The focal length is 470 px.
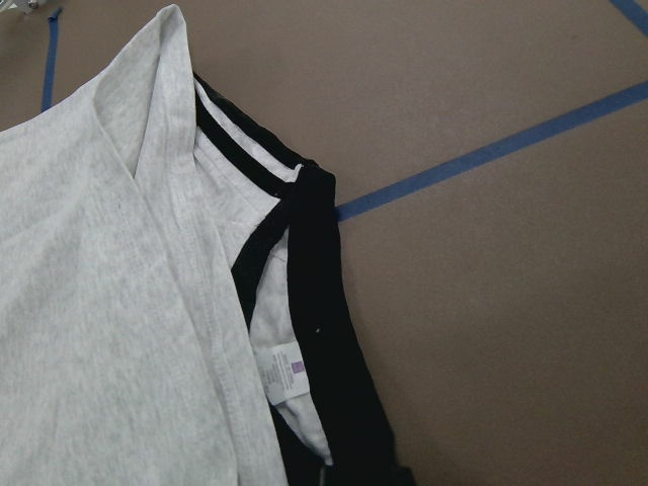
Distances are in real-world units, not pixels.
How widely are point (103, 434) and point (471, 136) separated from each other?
9.61 inches

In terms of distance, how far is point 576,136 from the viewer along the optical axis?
23.6 centimetres

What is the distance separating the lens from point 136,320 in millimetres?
255

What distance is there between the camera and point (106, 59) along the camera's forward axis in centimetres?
40.0

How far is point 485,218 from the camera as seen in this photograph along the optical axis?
22.9 cm

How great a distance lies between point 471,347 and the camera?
0.202 m

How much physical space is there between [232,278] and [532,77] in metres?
0.200

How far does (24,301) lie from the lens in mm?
287

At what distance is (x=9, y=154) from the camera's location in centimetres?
36.5

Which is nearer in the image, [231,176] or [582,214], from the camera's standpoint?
[582,214]

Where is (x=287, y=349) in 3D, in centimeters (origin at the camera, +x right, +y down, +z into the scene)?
(-1.8, 5.2, 22.5)

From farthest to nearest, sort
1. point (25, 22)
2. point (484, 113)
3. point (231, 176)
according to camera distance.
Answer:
point (25, 22) > point (231, 176) > point (484, 113)

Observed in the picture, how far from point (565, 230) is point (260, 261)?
5.93 inches

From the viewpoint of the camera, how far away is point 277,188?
0.273 meters

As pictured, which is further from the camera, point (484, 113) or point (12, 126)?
point (12, 126)

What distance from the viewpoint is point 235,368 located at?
8.97 inches

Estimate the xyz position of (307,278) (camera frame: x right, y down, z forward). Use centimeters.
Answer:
(-0.9, 1.9, 24.0)

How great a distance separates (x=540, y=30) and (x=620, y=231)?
13.7cm

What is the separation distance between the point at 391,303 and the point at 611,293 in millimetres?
93

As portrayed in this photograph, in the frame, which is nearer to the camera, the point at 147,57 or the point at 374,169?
the point at 374,169

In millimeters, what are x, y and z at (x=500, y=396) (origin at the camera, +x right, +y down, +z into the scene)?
(71, 63, 190)

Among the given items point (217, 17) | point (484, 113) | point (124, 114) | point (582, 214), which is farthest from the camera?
point (217, 17)

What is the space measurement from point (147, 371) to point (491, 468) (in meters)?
0.169
